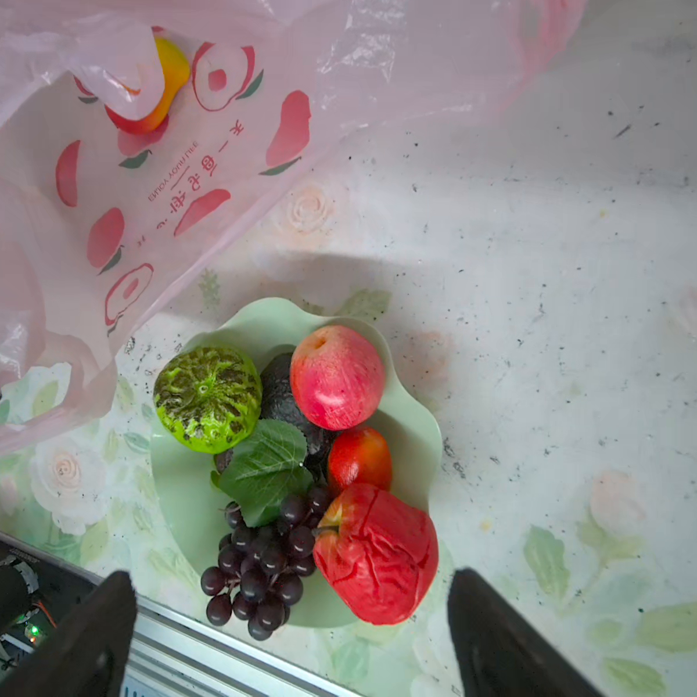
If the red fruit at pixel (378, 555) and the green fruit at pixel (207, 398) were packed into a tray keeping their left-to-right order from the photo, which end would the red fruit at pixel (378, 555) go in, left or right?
right
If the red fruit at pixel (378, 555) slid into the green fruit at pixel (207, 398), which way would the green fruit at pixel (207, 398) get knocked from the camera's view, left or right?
left
